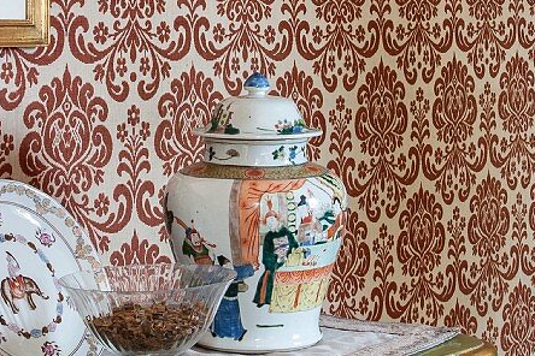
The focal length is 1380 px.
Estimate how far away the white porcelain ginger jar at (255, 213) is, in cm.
195.9
